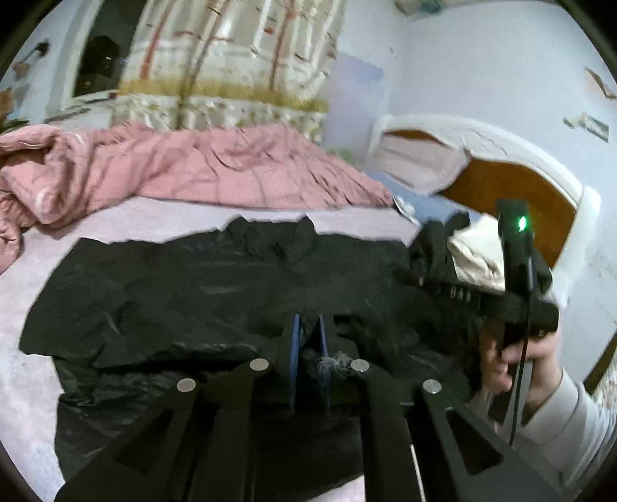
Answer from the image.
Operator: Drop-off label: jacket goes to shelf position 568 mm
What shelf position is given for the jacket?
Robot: 568 mm
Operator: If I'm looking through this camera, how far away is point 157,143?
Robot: 51.8 cm
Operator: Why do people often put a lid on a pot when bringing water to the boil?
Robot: A lid keeps the heat in, so the water boils faster.
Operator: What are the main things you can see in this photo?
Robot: Black jacket, bed, pink blanket, curtain, headboard, hand holding a gripper
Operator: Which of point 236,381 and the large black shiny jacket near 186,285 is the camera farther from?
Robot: The large black shiny jacket near 186,285
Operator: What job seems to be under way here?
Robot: Folding or arranging a black jacket
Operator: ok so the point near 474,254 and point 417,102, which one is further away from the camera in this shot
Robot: Point 417,102
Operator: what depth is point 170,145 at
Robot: 53.8 cm
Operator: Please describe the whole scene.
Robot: A shiny black jacket is spread out on a bed, with a rumpled pink blanket behind it and a patterned curtain beyond. On the right, a hand holds a black gripper device with a green light, near a white and brown headboard. The jaws of another black gripper reach in from the bottom of the photo.
